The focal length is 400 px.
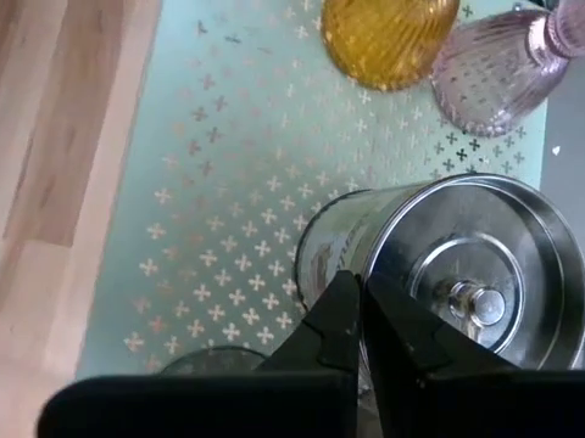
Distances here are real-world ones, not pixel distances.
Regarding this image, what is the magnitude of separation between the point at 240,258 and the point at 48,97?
23.2 centimetres

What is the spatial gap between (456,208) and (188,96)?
13.2cm

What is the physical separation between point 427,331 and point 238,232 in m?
0.131

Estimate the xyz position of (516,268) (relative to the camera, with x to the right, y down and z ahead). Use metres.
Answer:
(0.071, 0.016, 0.120)

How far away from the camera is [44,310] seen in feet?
1.003

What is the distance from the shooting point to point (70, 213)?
314 mm

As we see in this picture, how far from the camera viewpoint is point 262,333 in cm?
18.9

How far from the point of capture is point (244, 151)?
0.192 m

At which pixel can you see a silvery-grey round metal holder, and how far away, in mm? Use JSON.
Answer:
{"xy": [466, 274], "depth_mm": 115}

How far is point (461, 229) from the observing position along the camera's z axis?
115mm

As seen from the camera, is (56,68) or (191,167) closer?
(191,167)

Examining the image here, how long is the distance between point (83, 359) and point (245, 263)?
0.077m

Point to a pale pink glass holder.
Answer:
(516, 67)

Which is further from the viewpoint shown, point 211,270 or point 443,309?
point 211,270

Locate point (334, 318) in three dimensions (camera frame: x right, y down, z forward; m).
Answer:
(0.008, 0.019, 0.076)

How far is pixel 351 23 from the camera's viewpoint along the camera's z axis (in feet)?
0.637

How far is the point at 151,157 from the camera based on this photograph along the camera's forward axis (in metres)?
0.182

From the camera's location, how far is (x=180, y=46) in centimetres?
18.7

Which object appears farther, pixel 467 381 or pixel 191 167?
pixel 191 167
